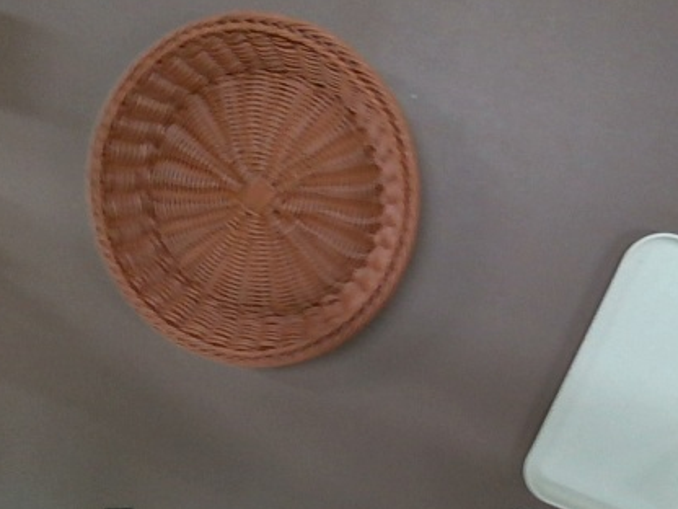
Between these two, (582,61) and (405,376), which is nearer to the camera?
(582,61)

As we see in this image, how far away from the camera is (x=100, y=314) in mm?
643

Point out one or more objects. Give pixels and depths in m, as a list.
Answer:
- reddish-brown wicker basket [253,186]: 0.583 m
- tray [664,389]: 0.533 m

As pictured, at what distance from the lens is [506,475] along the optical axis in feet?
1.87

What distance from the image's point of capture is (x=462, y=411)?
0.57 metres

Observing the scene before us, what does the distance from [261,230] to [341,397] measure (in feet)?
0.57

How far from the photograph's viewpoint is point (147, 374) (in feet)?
2.09

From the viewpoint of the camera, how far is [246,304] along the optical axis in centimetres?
59.3

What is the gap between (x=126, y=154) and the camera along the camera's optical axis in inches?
23.06

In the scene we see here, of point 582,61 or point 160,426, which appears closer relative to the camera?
point 582,61

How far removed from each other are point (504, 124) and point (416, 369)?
0.23m

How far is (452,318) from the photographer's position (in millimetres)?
570

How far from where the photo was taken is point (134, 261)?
0.59 metres

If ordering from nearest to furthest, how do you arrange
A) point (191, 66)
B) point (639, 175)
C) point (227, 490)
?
point (639, 175) < point (191, 66) < point (227, 490)

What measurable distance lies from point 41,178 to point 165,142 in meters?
0.14

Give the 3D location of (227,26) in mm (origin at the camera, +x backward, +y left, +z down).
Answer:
(-535, 89, -182)

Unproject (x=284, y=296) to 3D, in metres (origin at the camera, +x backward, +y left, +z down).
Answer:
(-0.584, 0.050, 0.039)

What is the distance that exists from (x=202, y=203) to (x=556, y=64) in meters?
0.33
